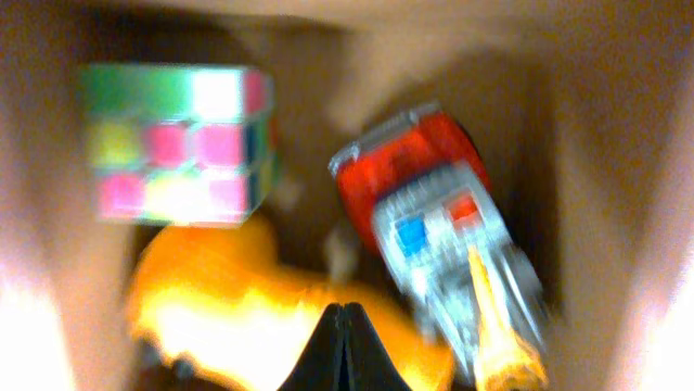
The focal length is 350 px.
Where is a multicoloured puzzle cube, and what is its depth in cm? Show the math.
Position in the image: (181, 129)
Opposite edges: (177, 223), (181, 67)
Span in pixels = √((181 - 177)² + (223 - 67)²) = 156 px
Actual span ≈ 5.4 cm
Distance from the camera = focal length × actual span / span in pixels = 350 × 5.4 / 156 = 12.1 cm
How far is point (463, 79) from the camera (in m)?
0.162
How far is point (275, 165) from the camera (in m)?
0.168
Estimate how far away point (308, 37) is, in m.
0.159
